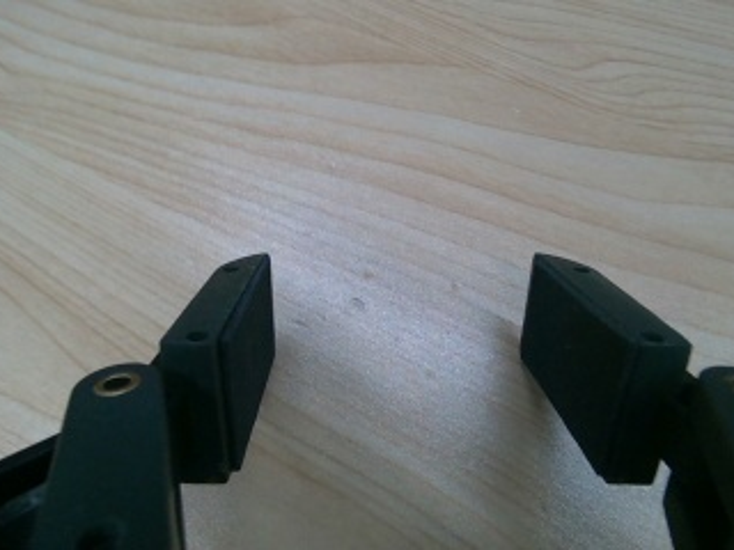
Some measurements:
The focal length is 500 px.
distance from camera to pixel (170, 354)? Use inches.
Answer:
roughly 2.6 in
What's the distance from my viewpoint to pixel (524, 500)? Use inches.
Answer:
roughly 3.8 in
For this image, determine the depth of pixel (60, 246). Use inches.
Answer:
roughly 4.9 in
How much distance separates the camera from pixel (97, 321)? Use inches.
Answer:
roughly 4.5 in
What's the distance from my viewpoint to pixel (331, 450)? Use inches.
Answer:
roughly 4.0 in
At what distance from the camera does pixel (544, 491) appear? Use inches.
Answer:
roughly 3.8 in
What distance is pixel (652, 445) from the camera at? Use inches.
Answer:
roughly 2.8 in
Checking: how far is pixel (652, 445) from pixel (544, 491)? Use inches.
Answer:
roughly 1.3 in
